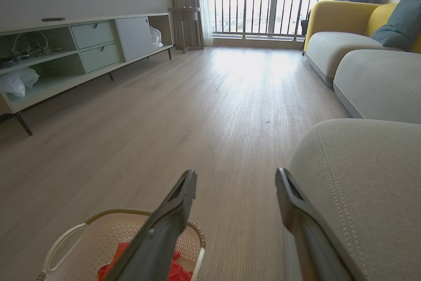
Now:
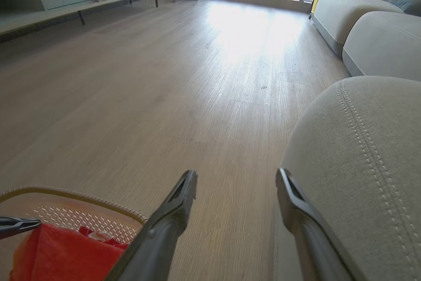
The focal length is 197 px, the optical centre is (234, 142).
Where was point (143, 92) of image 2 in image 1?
[170, 134]
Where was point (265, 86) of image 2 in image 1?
[269, 120]
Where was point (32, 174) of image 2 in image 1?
[94, 205]
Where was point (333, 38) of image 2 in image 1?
[324, 73]
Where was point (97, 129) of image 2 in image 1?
[139, 166]
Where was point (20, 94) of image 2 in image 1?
[72, 142]
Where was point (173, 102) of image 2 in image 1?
[195, 141]
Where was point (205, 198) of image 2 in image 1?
[229, 214]
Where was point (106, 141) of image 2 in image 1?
[148, 176]
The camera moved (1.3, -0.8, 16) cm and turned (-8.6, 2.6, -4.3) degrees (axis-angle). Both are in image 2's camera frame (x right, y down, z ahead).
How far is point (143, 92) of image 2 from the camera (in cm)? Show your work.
In image 1: (170, 134)
Lens distortion: small
With the camera's turn undone = (170, 134) rotated by (8.6, -2.6, 4.3) degrees = (161, 98)
Shift in x = 161 − 143 = 18 px
Pixels from centre = 161 − 234 = -73 px
Depth = (focal length × move right − pixels from centre × move ahead) / shift = (197 × 1.3 − (-73) × 16) / 18 = (256.1 − (-1168)) / 18 = 1424.1 / 18 = 79.1 cm
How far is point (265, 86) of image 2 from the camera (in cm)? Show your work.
In image 1: (269, 120)
Lens distortion: small
With the camera's turn undone = (269, 120) rotated by (8.6, -2.6, 4.3) degrees = (263, 92)
Shift in y = 92 − 86 = 6 px, too small to triangulate
Depth by eye ≈ 95.4 cm
